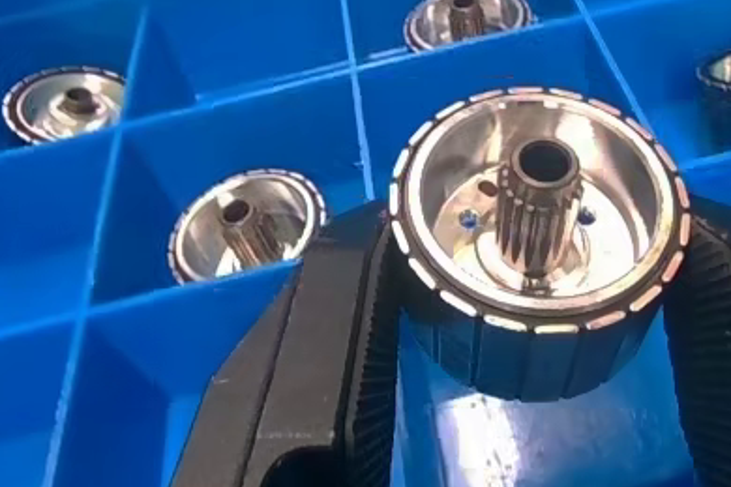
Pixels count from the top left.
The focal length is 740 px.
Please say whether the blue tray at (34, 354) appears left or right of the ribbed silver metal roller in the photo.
left
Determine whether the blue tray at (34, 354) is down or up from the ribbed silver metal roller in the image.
down
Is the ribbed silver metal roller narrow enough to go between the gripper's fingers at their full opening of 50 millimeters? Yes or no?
yes
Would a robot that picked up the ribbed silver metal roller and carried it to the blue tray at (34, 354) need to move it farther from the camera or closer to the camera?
farther
